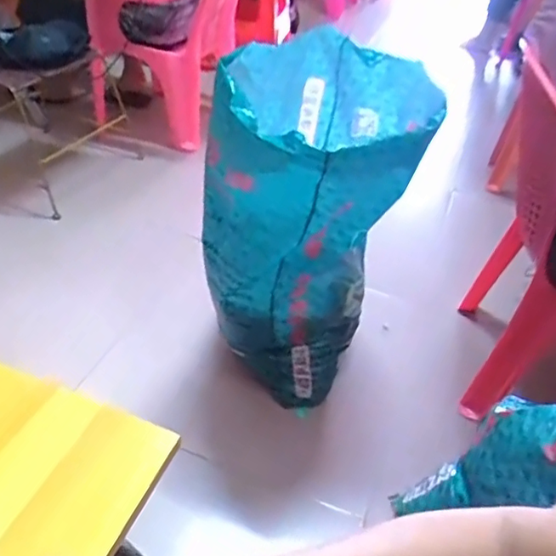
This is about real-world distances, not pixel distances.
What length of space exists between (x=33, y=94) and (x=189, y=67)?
0.526m

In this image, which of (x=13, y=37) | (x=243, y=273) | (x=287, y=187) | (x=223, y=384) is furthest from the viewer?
(x=13, y=37)

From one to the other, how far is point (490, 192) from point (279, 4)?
1.185m

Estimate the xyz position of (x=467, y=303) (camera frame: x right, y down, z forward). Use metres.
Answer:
(0.440, 0.060, 1.339)

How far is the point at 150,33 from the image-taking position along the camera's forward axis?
1.735m

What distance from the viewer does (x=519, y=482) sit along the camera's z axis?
0.715 meters

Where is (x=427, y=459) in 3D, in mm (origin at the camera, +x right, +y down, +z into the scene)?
(348, 424, 1344)

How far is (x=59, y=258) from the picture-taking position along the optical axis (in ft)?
5.369

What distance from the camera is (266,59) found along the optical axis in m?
0.880

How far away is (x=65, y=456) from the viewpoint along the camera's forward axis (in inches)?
18.40

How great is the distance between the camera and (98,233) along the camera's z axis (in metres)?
1.542

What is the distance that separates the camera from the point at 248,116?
2.598 ft

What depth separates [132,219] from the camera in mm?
1489

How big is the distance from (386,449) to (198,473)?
50.2 cm

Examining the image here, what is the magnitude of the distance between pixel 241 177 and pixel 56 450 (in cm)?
50.8

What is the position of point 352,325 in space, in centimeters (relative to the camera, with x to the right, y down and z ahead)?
(14.9, 9.4, 115.2)

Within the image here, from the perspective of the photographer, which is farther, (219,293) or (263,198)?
(219,293)

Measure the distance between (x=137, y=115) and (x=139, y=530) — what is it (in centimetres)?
175.8

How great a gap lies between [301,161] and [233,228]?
0.223 metres

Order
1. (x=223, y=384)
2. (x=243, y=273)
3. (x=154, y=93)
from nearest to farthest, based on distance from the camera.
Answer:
(x=243, y=273) < (x=223, y=384) < (x=154, y=93)

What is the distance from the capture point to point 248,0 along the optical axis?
7.079 ft

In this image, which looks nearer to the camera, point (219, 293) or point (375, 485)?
point (219, 293)

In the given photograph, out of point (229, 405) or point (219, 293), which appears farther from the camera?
point (229, 405)
